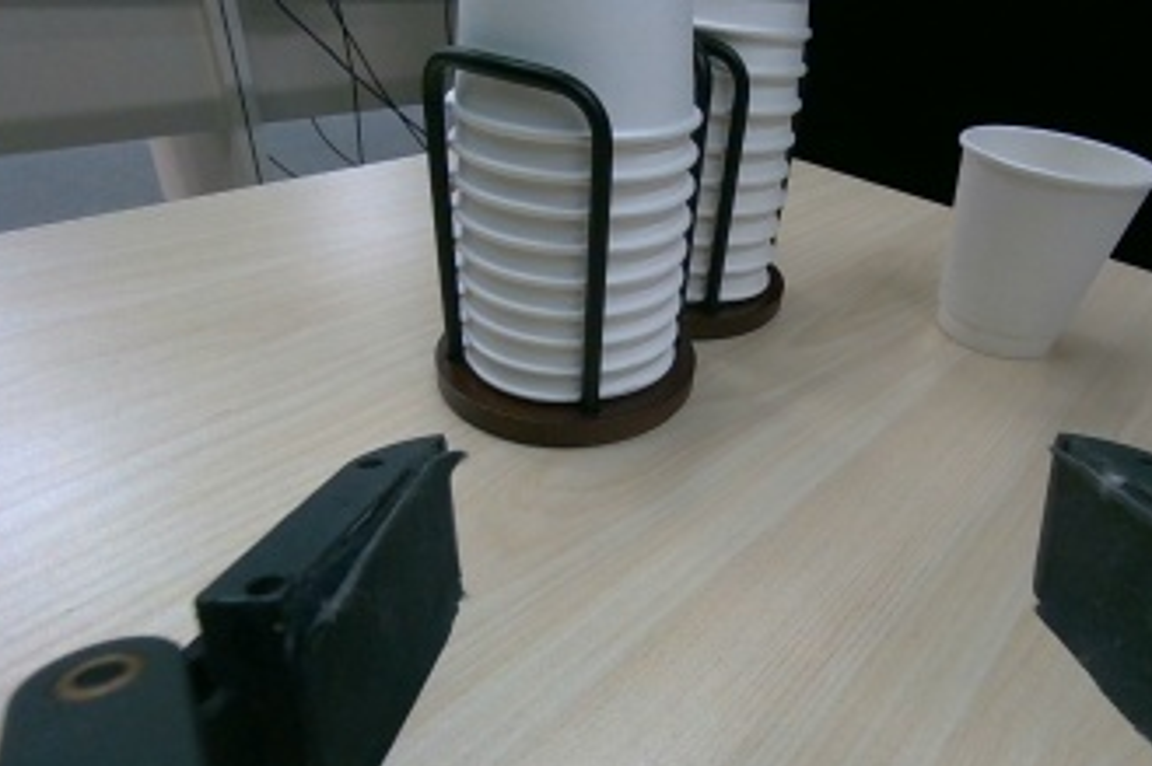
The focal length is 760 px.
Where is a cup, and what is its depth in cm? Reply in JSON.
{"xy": [1052, 187], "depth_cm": 31.9}
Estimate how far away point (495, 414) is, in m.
0.28
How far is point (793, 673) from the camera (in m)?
0.21
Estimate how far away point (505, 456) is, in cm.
27.6
